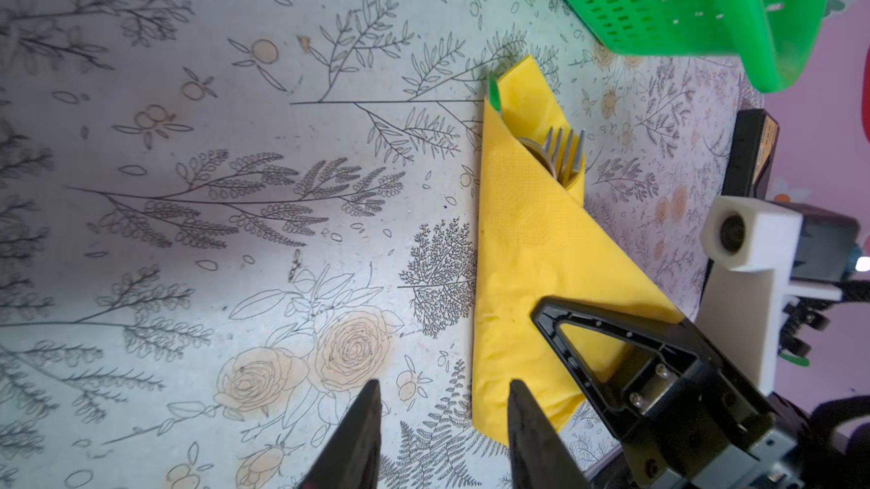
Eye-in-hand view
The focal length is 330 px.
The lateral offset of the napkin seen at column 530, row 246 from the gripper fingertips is 4.6 cm to the right.
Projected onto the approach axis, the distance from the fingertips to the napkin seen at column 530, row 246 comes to 8.5 cm.
